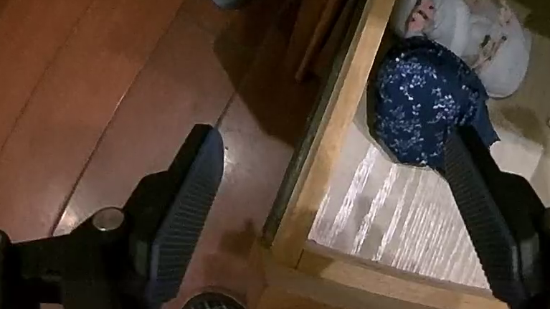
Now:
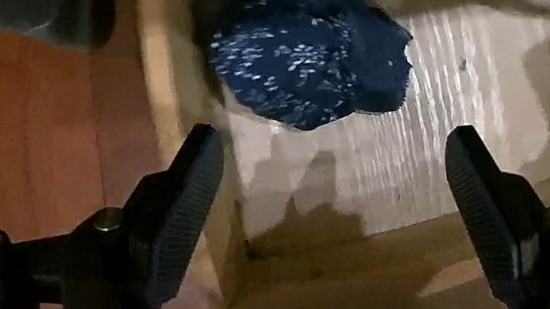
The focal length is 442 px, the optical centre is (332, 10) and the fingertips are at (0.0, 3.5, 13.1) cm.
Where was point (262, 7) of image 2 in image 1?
[437, 56]
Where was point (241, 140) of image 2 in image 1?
[343, 148]
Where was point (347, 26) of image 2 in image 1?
[476, 104]
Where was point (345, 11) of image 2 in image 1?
[479, 94]
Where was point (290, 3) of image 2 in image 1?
[455, 65]
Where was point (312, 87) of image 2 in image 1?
[434, 130]
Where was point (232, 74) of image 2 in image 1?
[397, 86]
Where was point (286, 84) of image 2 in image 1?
[424, 116]
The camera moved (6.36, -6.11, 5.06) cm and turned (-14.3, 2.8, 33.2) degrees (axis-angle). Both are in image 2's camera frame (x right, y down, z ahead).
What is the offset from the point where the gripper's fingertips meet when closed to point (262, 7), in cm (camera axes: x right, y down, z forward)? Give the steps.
Same point in image 1: (437, 56)
Lens distortion: small
Without the rotation = (437, 56) rotated by (14.3, -2.8, -33.2) degrees = (394, -109)
Disparity in x = 394 - 262 = 132 px
Pixels from centre = 394 - 332 = 62 px
Depth = (focal length * move right - pixels from centre * move ahead) / disparity = (442 * 6.36 - 62 * 5.06) / 132 = (2811.12 - 313.72) / 132 = 2497.4 / 132 = 18.9 cm
Right of the camera = (x - centre x) * depth / focal length = (262 - 332) * 18.9 / 442 = -3.0 cm
Down from the camera = (y - centre y) * depth / focal length = (7 - 10) * 18.9 / 442 = -0.1 cm
Offset = (right, down, depth) - fingertips = (-3.0, -0.1, 18.9) - (0.0, 3.5, 13.1) = (-3.0, -3.6, 5.8) cm
Would the fingertips close on that exact spot? no
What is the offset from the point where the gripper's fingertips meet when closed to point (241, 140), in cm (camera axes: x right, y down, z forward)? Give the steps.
Same point in image 1: (343, 148)
Lens distortion: small
Without the rotation = (343, 148) rotated by (14.3, -2.8, -33.2) degrees = (363, 18)
Disparity in x = 363 - 241 = 122 px
Pixels from centre = 363 - 332 = 31 px
Depth = (focal length * move right - pixels from centre * move ahead) / disparity = (442 * 6.36 - 31 * 5.06) / 122 = (2811.12 - 156.86) / 122 = 2654.26 / 122 = 21.8 cm
Right of the camera ≈ -4.7 cm
Down from the camera ≈ 6.7 cm
Offset = (right, down, depth) - fingertips = (-4.7, 6.7, 21.8) - (0.0, 3.5, 13.1) = (-4.7, 3.2, 8.7) cm
Would the fingertips close on that exact spot? no
